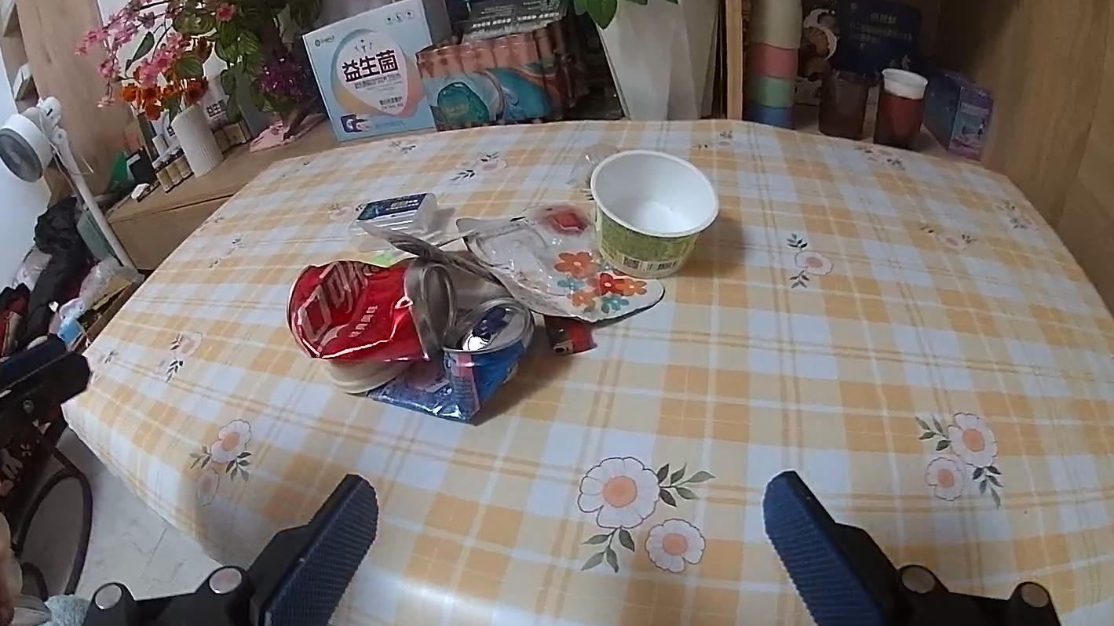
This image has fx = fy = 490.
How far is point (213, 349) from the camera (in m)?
0.35
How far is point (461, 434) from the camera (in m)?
0.26
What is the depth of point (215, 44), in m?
0.76
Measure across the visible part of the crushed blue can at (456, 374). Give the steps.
Real span ≈ 8.9 cm
Opposite edges: (415, 409), (531, 311)
Apparent span = √((531 − 415)² + (409 − 311)²) = 152 px
